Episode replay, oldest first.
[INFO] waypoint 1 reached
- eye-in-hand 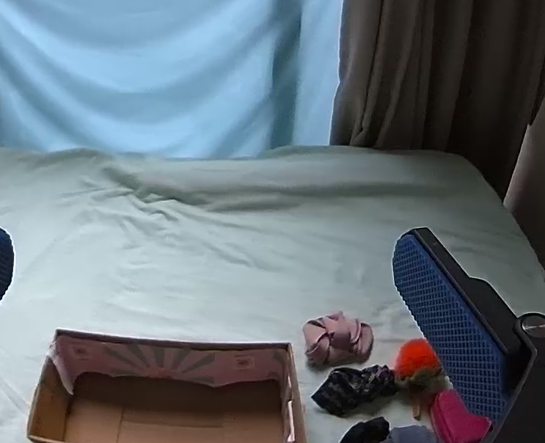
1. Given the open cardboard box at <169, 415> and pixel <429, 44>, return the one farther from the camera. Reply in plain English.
Probably pixel <429, 44>.
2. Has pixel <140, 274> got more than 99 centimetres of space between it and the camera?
no
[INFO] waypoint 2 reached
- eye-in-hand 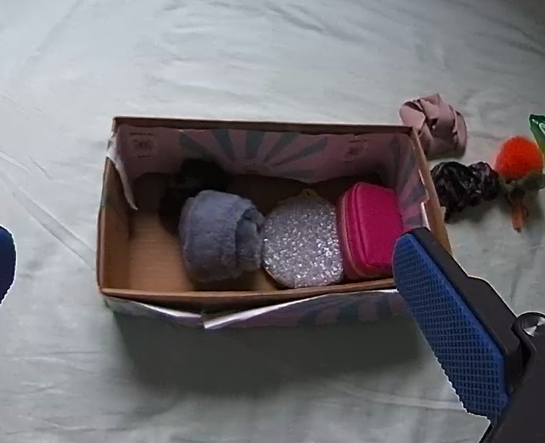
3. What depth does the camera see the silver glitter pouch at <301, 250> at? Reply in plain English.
Somewhere near 46.5 centimetres.
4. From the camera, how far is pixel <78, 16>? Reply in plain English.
The depth is 55.1 centimetres.
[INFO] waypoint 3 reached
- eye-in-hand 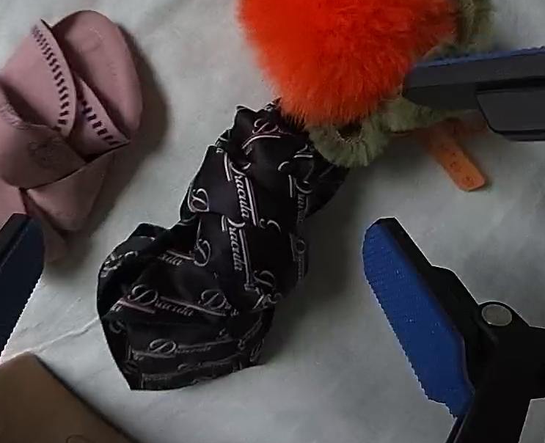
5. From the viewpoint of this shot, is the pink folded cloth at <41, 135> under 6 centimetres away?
no
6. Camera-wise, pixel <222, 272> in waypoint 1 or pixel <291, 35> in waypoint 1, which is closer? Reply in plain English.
The nearer one is pixel <222, 272> in waypoint 1.
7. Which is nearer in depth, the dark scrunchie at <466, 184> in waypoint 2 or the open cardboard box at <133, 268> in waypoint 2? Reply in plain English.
Looks like the open cardboard box.
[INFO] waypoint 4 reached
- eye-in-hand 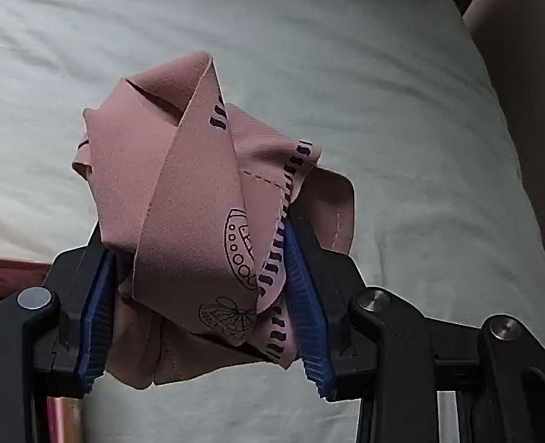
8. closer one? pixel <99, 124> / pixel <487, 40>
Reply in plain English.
Pixel <99, 124> is nearer the lens.
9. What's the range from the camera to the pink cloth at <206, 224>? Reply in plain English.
That's 9.7 centimetres.
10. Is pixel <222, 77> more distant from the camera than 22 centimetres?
yes
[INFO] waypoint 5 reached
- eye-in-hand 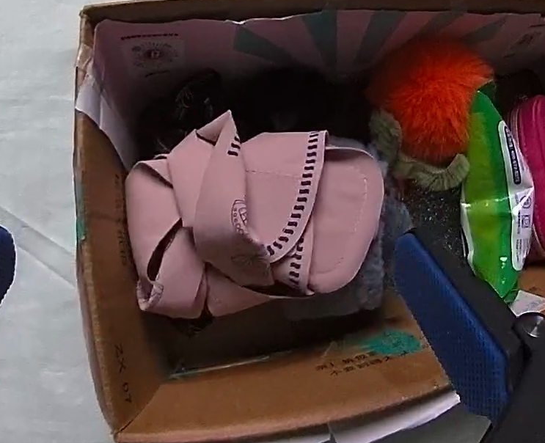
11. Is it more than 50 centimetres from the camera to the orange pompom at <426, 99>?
no
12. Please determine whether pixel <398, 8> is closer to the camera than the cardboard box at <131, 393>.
no
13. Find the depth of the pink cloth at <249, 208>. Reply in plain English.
It's roughly 17.7 centimetres from the lens.
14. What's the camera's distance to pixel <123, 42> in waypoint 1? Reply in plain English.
104.9 centimetres.
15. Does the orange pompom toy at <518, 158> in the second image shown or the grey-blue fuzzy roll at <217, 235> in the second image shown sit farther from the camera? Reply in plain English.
The more distant is the orange pompom toy.
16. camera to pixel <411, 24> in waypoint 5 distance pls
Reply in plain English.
That's 19.7 centimetres.
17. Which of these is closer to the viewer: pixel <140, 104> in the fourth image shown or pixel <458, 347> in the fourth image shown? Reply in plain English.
Pixel <458, 347> in the fourth image shown is closer to the camera.
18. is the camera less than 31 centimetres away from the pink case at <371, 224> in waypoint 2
no
